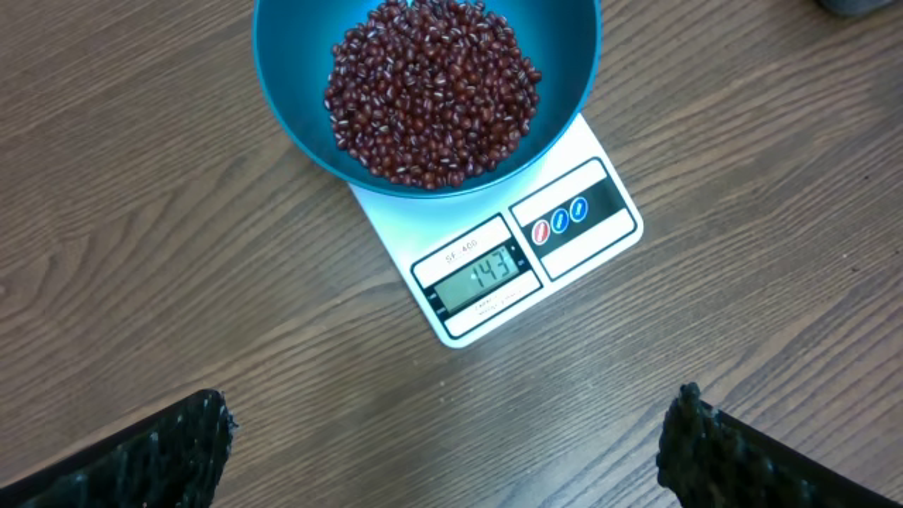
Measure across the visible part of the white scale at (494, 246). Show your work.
Physical size ≈ 15.3 cm
Opposite edges: (399, 272), (604, 153)
Size in the image = √((604 − 399)² + (272 − 153)²) = 237 px
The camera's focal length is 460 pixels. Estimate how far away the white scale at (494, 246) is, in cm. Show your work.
Depth = focal length × physical size ÷ size in the image = 460 × 15.3 ÷ 237 = 29.7 cm
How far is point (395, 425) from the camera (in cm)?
30.1
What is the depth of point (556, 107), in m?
0.247
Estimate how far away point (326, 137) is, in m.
0.258
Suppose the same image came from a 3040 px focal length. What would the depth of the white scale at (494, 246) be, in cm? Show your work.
Depth = focal length × physical size ÷ size in the image = 3040 × 15.3 ÷ 237 = 196.3 cm
